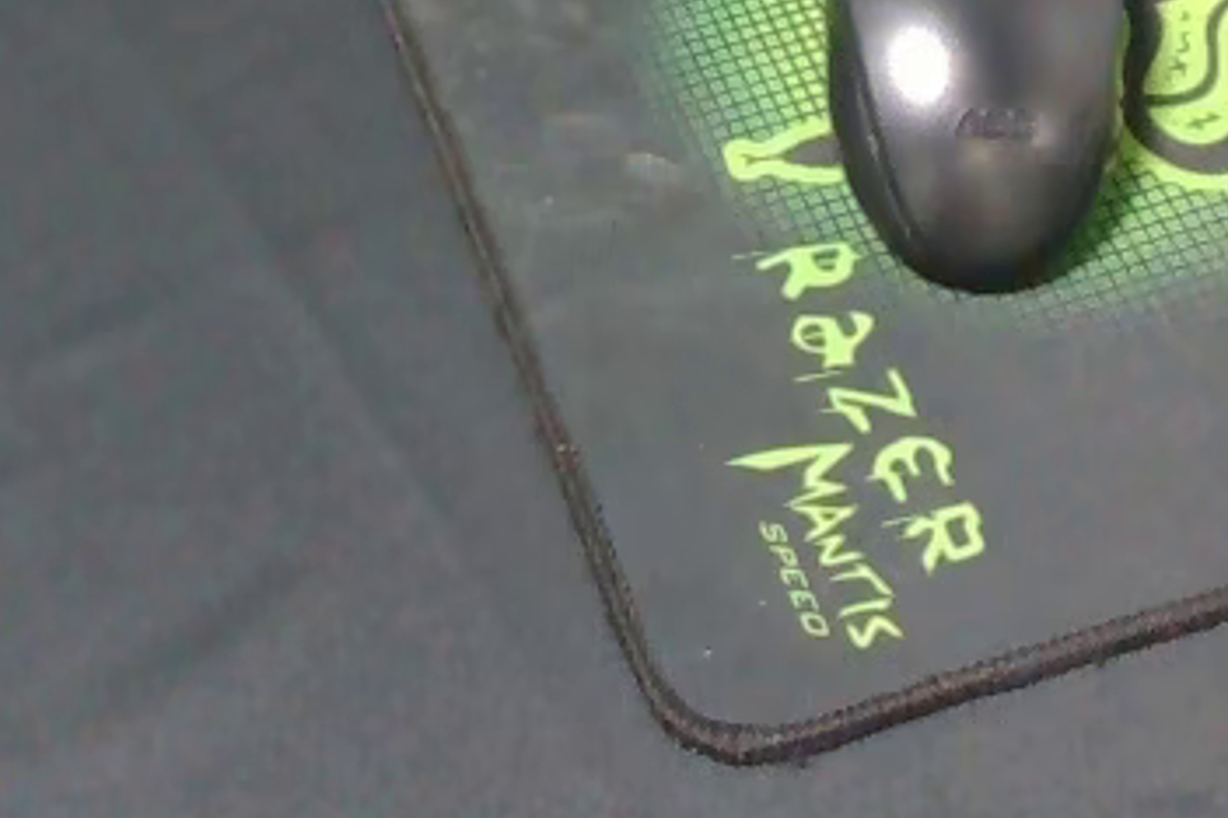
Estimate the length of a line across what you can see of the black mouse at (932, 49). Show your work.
Real size ~ 5.3 cm
Endpoints: (830, 55), (1120, 38)
Apparent size = sqrt((1120 - 830)**2 + (55 - 38)**2) = 290 px
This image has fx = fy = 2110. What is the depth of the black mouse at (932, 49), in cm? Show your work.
Depth = focal length * real size / apparent size = 2110 * 5.3 / 290 = 38.6 cm
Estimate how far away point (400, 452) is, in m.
0.394
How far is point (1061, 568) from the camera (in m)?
0.374
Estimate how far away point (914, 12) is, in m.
0.397
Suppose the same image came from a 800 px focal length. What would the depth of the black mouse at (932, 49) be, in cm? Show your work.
Depth = focal length * real size / apparent size = 800 * 5.3 / 290 = 14.6 cm
